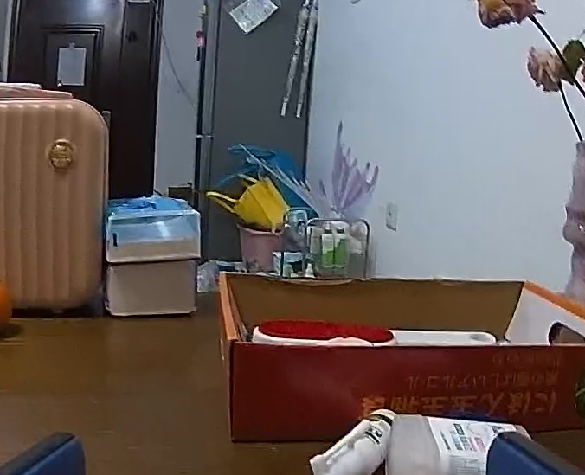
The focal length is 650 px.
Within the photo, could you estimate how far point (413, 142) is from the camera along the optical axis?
206.8 centimetres

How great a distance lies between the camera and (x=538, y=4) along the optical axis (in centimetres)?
133.6

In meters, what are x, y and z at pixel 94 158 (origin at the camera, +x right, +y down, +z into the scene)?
(-0.208, -0.085, 0.659)

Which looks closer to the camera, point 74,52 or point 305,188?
point 305,188

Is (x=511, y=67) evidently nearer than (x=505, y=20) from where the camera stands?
No

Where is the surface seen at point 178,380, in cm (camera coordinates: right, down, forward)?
(-9.4, 11.8, 52.1)

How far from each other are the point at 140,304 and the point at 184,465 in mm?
338

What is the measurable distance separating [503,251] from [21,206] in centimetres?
118.3

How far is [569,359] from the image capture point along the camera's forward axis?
43.5 centimetres

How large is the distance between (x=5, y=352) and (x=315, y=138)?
2.729m

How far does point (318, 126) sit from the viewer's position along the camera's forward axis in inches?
124.00

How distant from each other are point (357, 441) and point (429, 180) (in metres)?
1.645

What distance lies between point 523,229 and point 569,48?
0.759m

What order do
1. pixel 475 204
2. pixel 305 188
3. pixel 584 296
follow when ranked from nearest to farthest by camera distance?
pixel 584 296 < pixel 475 204 < pixel 305 188

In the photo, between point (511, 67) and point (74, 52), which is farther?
point (74, 52)

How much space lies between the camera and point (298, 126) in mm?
3332

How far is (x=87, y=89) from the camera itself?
4.692m

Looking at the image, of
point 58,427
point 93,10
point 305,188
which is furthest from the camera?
point 93,10

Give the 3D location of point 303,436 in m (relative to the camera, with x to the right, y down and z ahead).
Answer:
(0.007, 0.133, 0.419)

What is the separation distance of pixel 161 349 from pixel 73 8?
4.646 metres

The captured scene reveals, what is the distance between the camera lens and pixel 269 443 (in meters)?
0.415

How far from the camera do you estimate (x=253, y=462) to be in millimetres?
389

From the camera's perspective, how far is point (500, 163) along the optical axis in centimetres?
153.1
